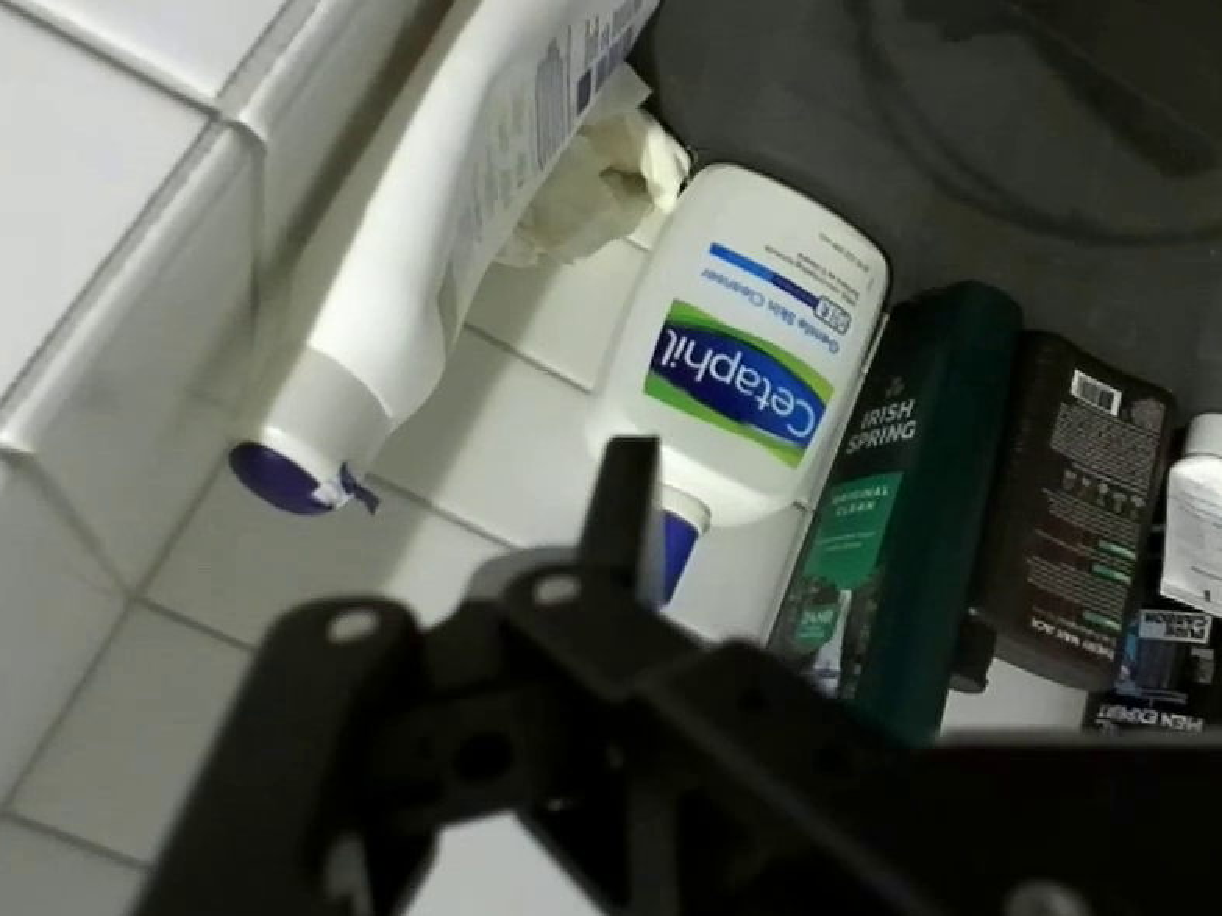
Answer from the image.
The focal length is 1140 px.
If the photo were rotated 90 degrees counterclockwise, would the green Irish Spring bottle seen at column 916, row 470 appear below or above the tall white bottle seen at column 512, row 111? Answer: Above.
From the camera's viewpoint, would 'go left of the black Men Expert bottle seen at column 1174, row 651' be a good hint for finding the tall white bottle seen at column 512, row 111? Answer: Yes.
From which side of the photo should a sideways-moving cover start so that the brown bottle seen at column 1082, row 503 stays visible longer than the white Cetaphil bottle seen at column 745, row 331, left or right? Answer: Left.
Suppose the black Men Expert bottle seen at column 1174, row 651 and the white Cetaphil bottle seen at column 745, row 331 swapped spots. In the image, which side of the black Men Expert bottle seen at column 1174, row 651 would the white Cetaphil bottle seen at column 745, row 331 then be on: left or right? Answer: Right.
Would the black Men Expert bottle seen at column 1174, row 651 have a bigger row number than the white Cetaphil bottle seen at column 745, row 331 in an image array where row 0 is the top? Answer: Yes.
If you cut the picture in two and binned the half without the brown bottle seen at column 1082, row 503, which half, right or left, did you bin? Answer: Left.
